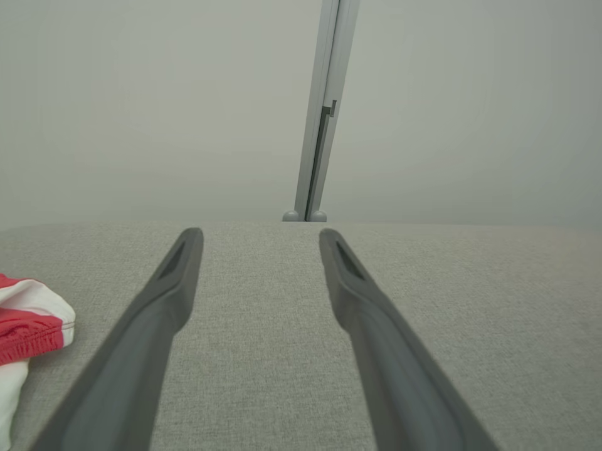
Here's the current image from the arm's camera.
Give me the direct distance from the spot at pixel [358, 89] to the spot at pixel [180, 252].
(A) 25 inches
(B) 39 inches
A
Tell me how far into the scene the spot at pixel [358, 89] sits, measured from the camera.
(A) 12 inches
(B) 25 inches
(C) 51 inches
(D) 6 inches
B
How far away does the spot at pixel [180, 252] sit from the point where this was shot?
(A) 7 inches
(B) 3 inches
B
